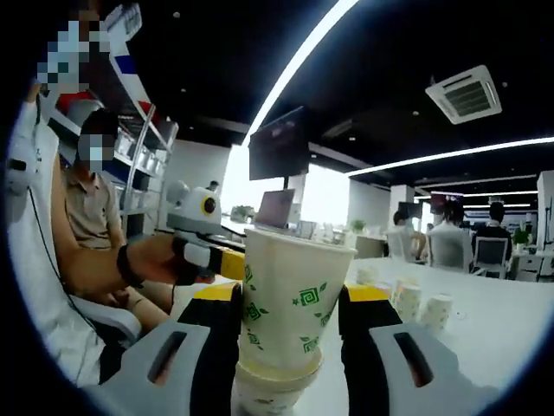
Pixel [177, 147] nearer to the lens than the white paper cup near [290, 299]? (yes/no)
No.

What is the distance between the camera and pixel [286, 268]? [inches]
Roughly 3.4 inches.

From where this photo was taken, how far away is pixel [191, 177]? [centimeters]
Roughly 439.6 centimeters.

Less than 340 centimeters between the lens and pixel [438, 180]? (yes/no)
No.

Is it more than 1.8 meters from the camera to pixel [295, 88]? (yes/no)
Yes.

